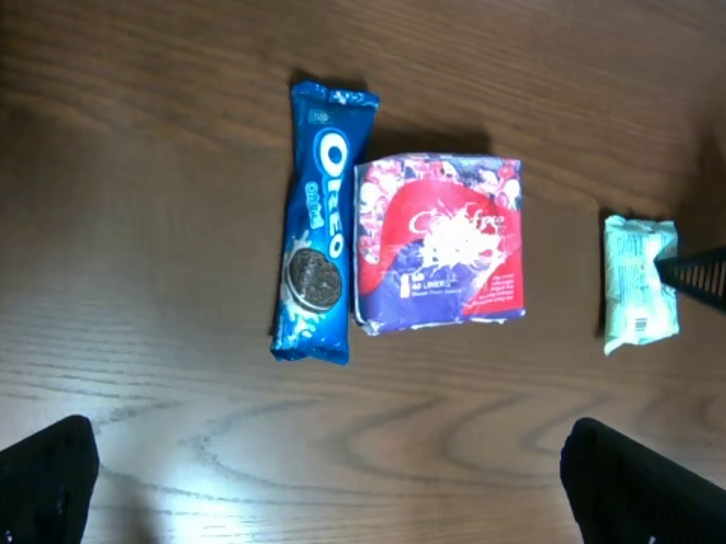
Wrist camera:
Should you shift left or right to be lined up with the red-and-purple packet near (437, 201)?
right
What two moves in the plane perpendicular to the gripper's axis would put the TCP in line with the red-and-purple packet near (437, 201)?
Right 7.7 cm, down 3.2 cm
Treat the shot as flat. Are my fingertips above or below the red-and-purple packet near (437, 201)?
Below
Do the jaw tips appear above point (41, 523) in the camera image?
Yes
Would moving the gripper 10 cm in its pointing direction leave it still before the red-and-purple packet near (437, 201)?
Yes
